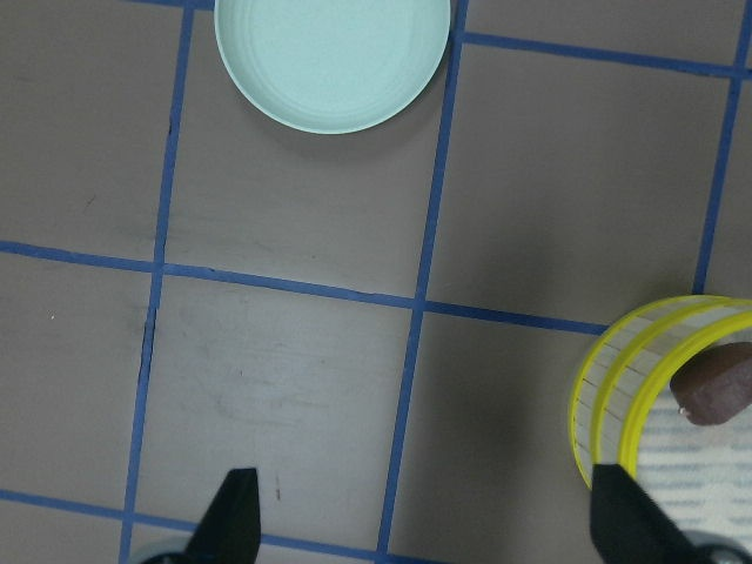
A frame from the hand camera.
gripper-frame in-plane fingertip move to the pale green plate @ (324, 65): left by 6.0 centimeters, up by 21.5 centimeters
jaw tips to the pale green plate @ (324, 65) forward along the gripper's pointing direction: 34.1 centimeters
